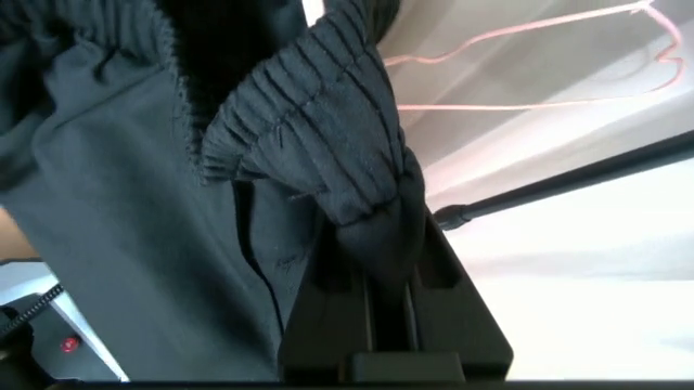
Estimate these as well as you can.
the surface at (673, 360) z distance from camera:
691 mm
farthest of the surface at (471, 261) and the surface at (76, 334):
The surface at (471, 261)
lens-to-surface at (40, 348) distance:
750 mm
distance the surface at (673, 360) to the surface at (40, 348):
1325 mm
